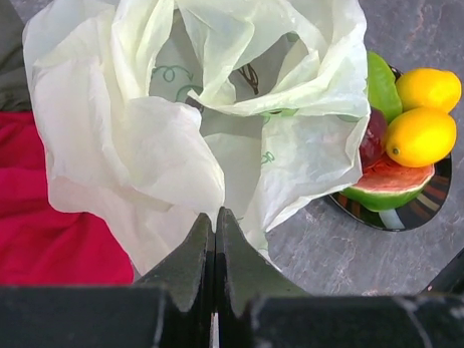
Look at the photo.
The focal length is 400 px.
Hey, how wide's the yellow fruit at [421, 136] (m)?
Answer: 0.077 m
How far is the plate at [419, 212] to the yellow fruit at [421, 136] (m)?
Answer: 0.104 m
